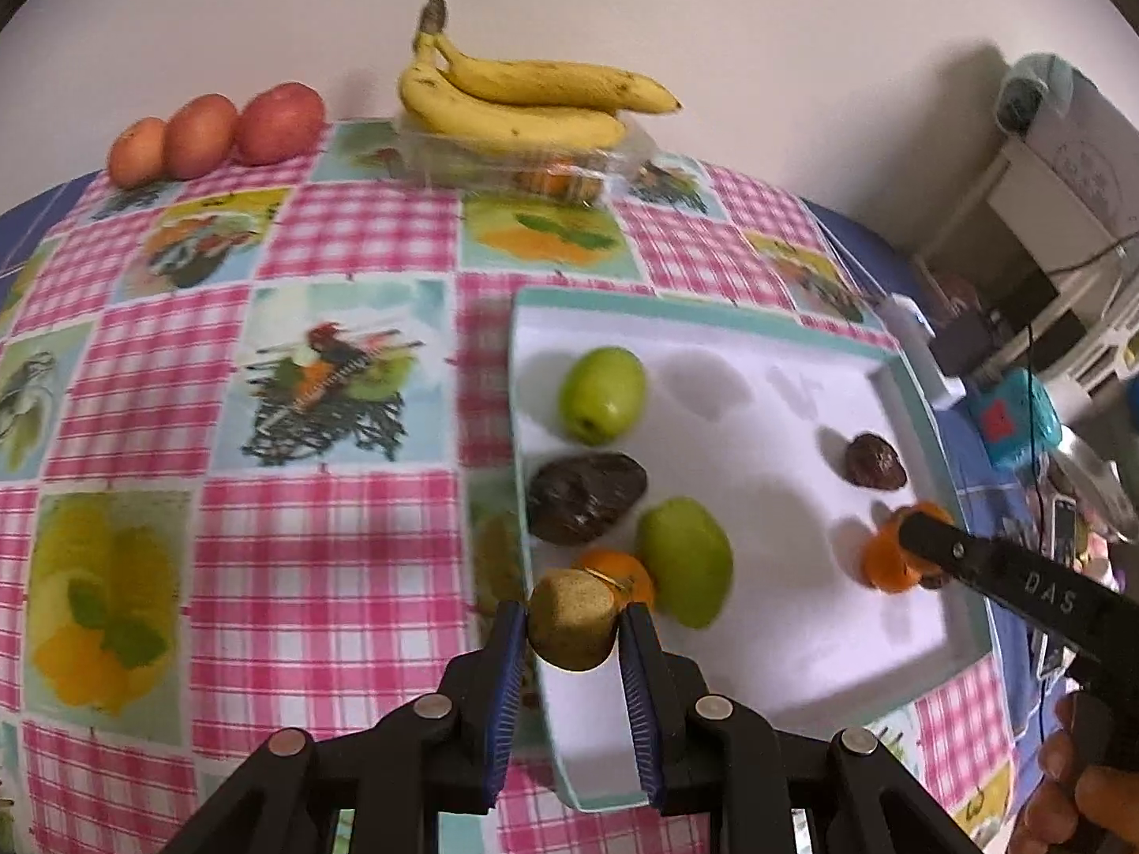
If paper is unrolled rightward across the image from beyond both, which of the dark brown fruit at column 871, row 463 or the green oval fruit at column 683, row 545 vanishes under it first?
the green oval fruit
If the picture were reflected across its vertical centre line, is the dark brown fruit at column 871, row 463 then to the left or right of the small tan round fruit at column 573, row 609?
left
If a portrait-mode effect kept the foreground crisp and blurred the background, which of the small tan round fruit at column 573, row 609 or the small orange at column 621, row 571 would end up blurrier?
the small orange
